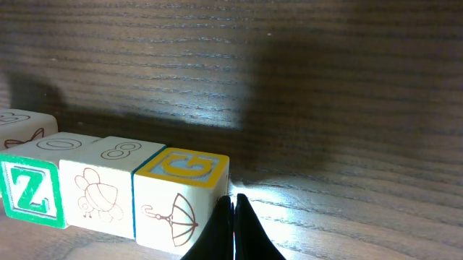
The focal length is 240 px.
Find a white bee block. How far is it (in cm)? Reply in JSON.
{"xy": [97, 170], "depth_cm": 8.5}
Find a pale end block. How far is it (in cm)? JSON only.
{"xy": [30, 161], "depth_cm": 8.9}
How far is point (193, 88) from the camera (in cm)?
10.1
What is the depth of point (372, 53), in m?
0.08
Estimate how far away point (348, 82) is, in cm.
8.9
